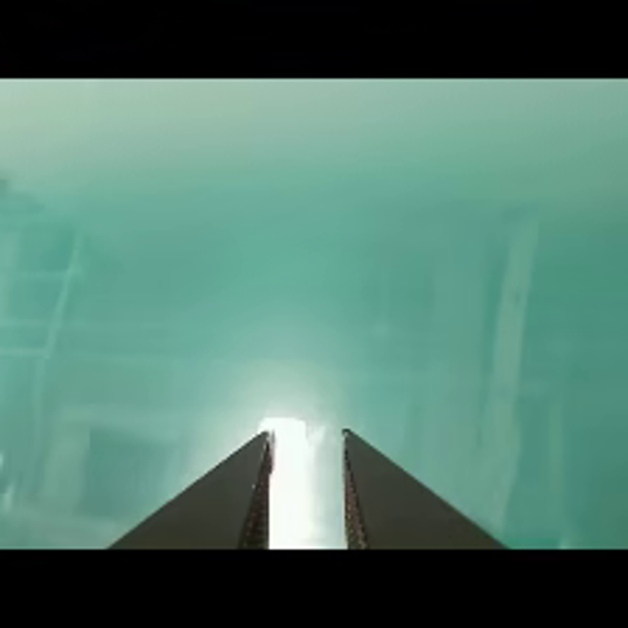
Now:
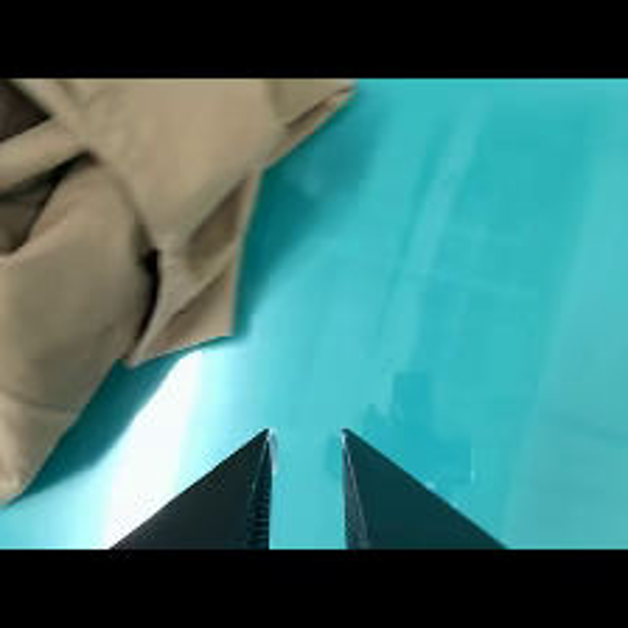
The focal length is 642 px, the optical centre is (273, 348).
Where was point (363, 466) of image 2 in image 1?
on the gripper
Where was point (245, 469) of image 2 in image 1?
on the gripper
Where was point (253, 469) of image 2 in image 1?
on the gripper
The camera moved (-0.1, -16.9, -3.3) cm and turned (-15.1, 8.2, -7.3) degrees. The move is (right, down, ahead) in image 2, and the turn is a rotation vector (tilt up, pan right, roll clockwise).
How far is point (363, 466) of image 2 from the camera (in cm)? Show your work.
Match in image 1: it moves with the camera, so can't triangulate
Depth ~ 14.0 cm
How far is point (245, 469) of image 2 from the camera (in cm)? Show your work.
Match in image 1: it moves with the camera, so can't triangulate
Depth ~ 13.9 cm
